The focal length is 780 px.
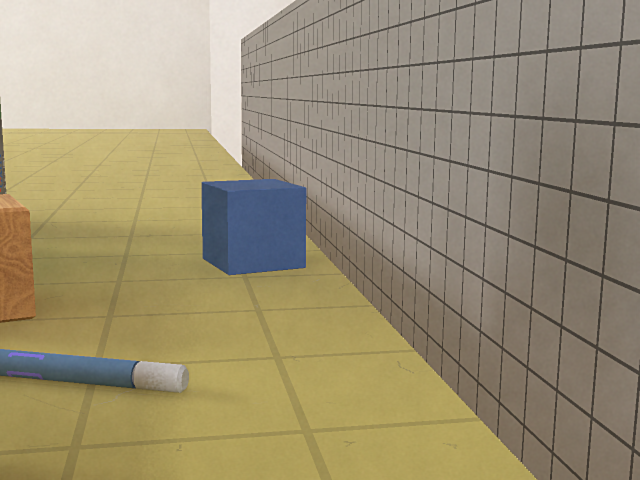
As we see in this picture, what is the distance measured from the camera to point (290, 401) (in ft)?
0.710

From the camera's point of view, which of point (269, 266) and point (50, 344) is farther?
point (269, 266)

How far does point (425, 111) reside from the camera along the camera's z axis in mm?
498

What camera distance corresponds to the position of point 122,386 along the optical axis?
223 mm

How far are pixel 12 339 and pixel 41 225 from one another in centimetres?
23.9

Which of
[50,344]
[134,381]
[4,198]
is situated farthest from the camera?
[4,198]

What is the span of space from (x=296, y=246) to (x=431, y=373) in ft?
0.488

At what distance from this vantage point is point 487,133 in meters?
0.401

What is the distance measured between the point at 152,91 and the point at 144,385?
1.579m

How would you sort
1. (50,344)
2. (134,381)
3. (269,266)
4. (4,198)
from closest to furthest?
(134,381)
(50,344)
(4,198)
(269,266)

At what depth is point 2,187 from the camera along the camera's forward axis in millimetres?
409

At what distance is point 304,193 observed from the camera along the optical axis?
1.224 ft

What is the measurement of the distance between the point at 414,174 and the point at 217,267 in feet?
0.634

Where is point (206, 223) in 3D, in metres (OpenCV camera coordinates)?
(-0.056, -0.008, 0.388)

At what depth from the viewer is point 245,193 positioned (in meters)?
0.360

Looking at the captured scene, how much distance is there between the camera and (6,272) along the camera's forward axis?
0.929 ft

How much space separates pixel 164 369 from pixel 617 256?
0.169 meters

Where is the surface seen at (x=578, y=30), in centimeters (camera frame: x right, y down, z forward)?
(10.2, -8.3, 31.0)

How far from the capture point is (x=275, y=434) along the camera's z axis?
0.196m

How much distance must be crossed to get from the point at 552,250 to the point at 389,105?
26.9 cm

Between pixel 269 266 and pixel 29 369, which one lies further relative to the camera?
pixel 269 266

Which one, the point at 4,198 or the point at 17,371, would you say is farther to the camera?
the point at 4,198

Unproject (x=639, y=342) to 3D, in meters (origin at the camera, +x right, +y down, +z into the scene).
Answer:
(0.112, 0.036, 0.274)
